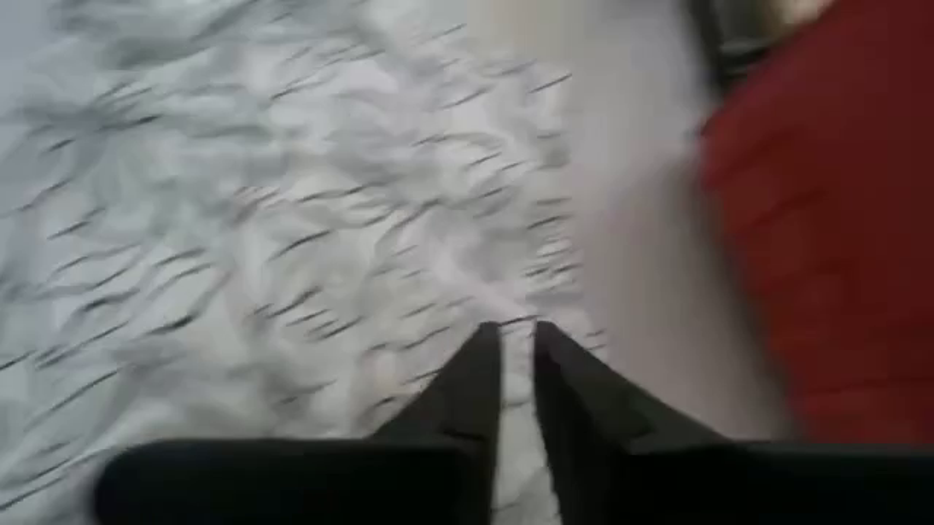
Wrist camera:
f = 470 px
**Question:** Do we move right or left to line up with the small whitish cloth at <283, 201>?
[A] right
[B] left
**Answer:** [B]

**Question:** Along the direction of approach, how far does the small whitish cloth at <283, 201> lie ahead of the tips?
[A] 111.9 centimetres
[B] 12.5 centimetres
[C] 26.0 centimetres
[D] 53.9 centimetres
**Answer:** [B]

